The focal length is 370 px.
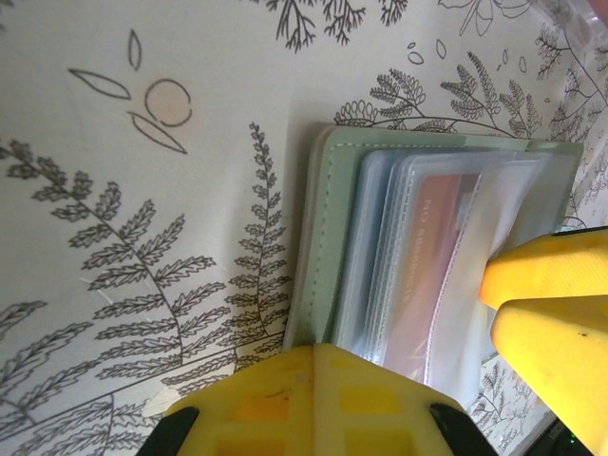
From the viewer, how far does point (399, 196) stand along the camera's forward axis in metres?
0.084

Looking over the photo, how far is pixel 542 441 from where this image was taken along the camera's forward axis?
1.215 feet

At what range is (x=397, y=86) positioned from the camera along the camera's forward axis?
8.9cm

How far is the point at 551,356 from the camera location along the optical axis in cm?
9.4

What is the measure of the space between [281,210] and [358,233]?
0.019 meters

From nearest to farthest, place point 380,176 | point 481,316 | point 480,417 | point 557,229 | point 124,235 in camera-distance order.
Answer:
point 124,235 → point 380,176 → point 481,316 → point 557,229 → point 480,417

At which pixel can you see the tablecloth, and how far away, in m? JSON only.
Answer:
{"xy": [142, 237], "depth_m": 0.062}

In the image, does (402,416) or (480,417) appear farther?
(480,417)

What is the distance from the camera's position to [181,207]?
6.5 cm

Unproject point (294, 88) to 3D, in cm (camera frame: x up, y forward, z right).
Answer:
(2.7, 7.2, -0.2)

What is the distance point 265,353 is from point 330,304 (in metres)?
0.020

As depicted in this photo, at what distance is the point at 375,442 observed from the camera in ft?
0.196

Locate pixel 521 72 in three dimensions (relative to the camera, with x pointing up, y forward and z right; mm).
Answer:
(53, 124, 72)

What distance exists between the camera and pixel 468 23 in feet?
0.324

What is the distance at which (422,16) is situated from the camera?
0.285 feet

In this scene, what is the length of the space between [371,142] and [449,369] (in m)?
0.098

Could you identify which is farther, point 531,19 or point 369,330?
point 531,19

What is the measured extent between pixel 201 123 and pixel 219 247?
2.4 cm
